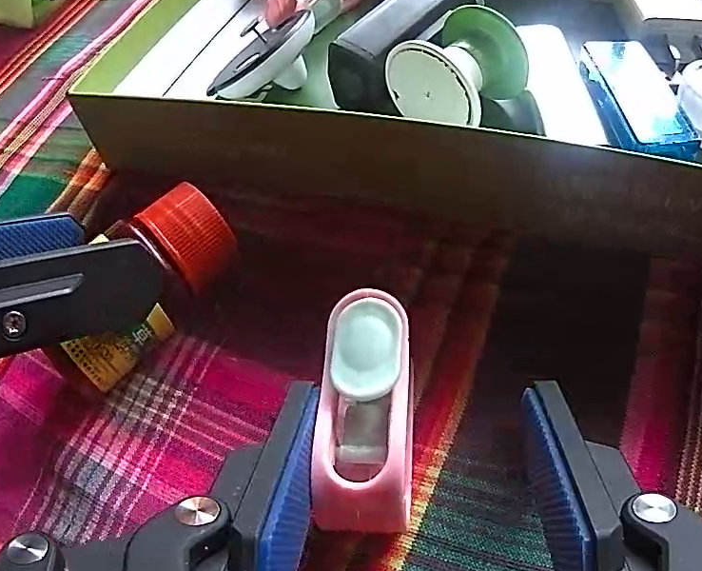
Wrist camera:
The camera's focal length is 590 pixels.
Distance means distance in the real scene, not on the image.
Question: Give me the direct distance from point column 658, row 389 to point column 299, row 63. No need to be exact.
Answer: 16 cm.

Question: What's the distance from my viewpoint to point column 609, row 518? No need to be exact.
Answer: 7 cm.

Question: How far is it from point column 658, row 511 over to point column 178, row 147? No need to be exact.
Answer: 16 cm.

